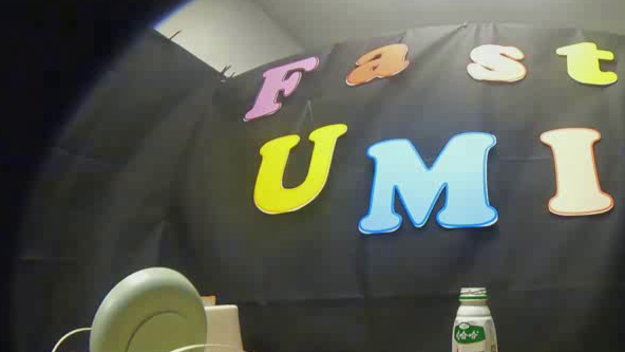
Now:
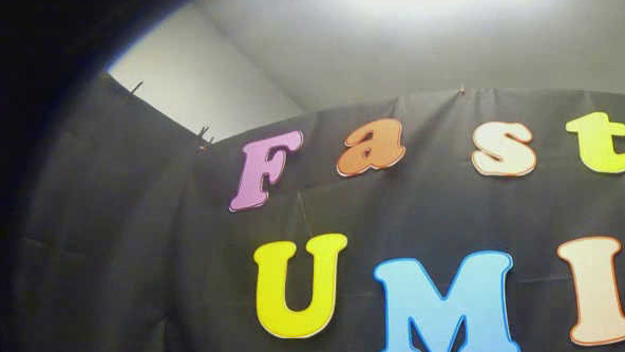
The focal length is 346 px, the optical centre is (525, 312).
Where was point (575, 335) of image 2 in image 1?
[553, 205]
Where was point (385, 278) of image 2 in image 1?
[377, 155]
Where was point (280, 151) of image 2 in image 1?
[296, 72]
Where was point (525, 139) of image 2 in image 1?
[517, 57]
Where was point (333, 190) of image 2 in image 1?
[339, 96]
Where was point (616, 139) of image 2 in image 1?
[602, 61]
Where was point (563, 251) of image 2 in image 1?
[545, 137]
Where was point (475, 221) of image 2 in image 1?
[465, 113]
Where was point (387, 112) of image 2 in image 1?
[396, 40]
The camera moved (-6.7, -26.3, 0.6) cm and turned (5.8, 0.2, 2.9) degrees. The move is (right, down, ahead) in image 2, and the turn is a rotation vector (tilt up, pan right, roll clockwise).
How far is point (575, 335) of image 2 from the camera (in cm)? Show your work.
Same point in image 1: (553, 205)
Lens distortion: too large to triangulate
Depth ≈ 80.3 cm
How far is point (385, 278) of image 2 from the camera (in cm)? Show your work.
Same point in image 1: (377, 155)
Lens distortion: too large to triangulate
Depth ≈ 77.6 cm
